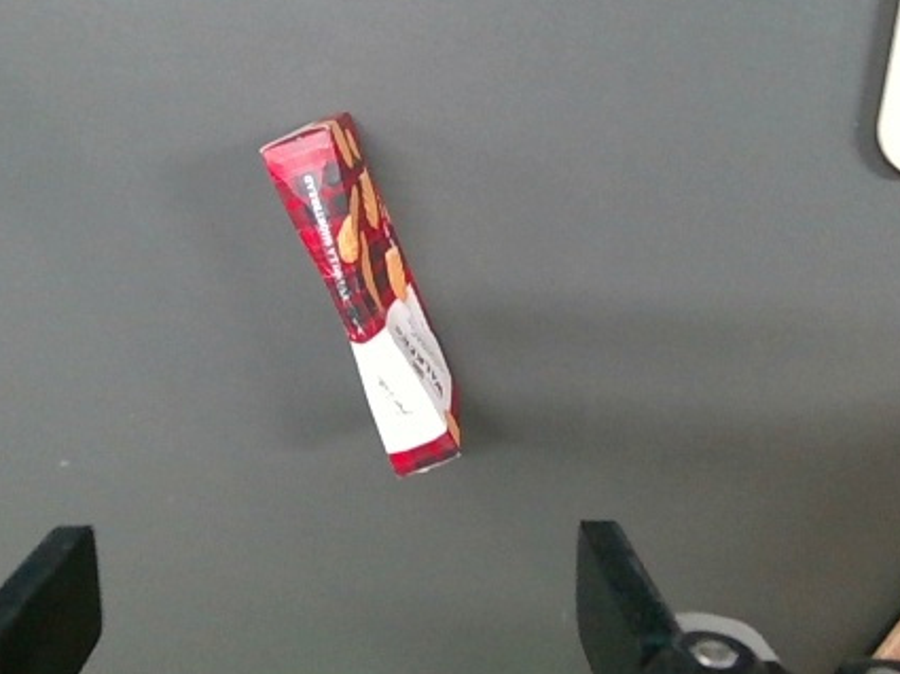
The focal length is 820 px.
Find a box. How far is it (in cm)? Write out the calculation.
Position in the image: (316, 166)
Edges: (302, 127), (443, 461)
Span in the image = √((443 − 302)² + (461 − 127)²) = 363 px
Physical span ≈ 21.3 cm
Depth = focal length × physical span / span in the image = 820 × 21.3 / 363 = 48.1 cm
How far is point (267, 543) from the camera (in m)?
0.622
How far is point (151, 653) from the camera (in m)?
0.649
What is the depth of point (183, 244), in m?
0.570
